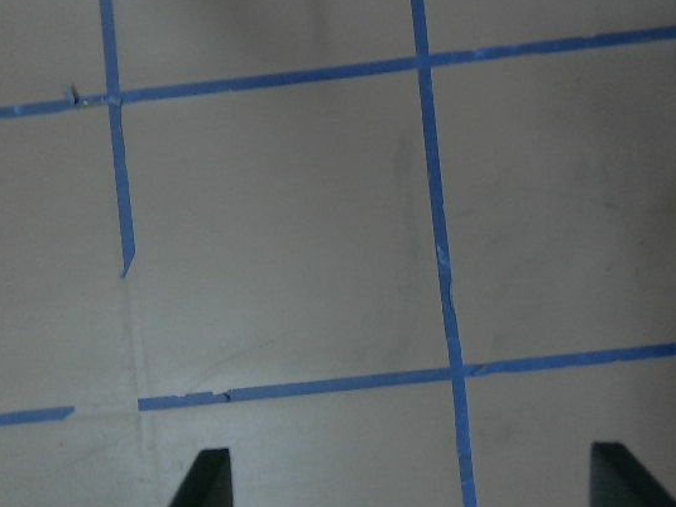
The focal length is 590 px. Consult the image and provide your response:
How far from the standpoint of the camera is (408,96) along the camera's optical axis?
1.481 feet

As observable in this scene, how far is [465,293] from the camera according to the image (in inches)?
17.73

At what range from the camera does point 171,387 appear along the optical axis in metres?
0.468

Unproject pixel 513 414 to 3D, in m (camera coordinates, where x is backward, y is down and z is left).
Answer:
(-0.449, 0.124, -0.135)

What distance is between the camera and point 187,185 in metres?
0.465

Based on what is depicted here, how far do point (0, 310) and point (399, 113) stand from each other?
35.1 centimetres

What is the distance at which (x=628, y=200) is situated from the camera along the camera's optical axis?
44.0 centimetres

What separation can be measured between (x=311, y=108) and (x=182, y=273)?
0.164 meters

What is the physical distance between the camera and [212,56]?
1.516ft

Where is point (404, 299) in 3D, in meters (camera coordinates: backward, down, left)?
(-0.454, 0.035, -0.052)

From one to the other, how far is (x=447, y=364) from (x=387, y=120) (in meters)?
0.195

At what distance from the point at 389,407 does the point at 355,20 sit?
11.85 inches

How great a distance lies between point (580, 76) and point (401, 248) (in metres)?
0.190

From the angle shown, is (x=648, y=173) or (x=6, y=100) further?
(x=6, y=100)

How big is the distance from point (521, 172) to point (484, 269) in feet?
0.262

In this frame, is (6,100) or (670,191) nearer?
(670,191)

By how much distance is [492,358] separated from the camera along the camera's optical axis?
45.0 cm

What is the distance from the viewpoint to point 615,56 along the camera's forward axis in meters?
0.439

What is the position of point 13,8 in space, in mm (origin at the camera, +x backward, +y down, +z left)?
(-473, -195, 258)

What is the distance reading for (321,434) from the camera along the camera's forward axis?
46.0 centimetres

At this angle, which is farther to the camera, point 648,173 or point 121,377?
point 121,377
